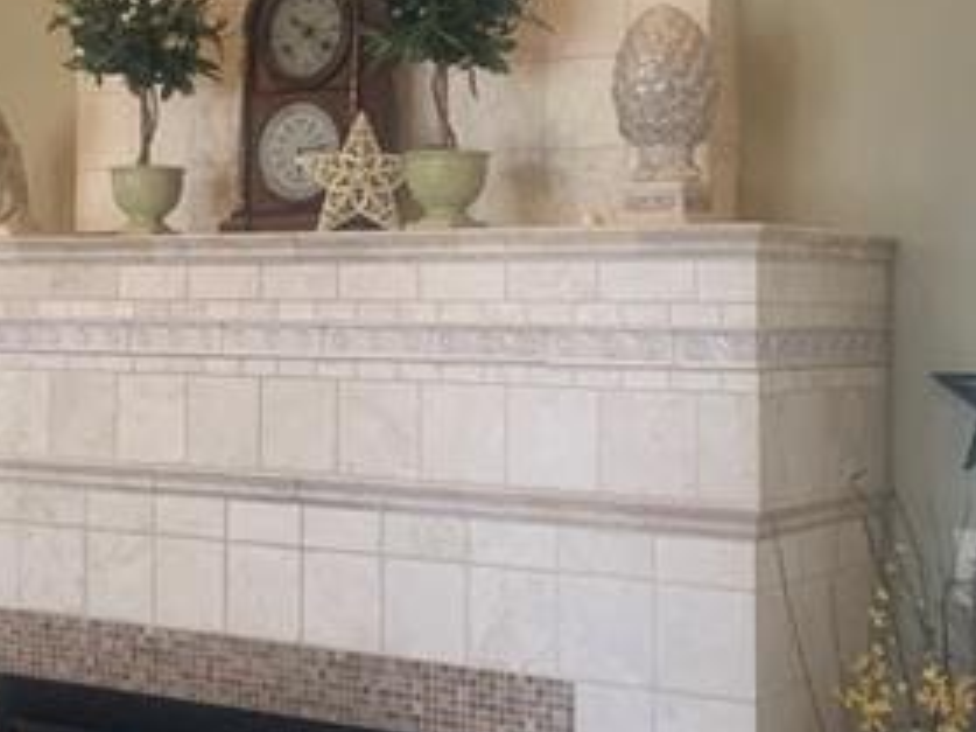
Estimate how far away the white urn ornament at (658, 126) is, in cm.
282.6
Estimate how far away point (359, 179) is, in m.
3.098
